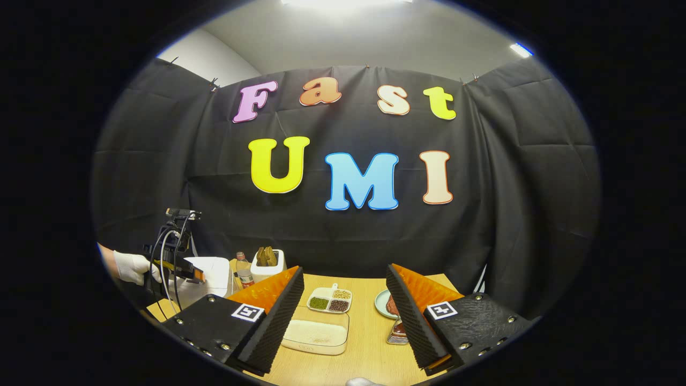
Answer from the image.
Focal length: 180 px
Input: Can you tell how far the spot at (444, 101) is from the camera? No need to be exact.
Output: 77cm
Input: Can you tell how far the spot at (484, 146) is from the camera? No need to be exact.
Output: 71cm
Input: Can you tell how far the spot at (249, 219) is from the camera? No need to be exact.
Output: 79cm
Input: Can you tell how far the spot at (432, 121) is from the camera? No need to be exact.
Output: 76cm
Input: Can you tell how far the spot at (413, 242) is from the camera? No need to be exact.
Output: 76cm
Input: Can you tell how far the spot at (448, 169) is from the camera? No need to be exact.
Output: 76cm
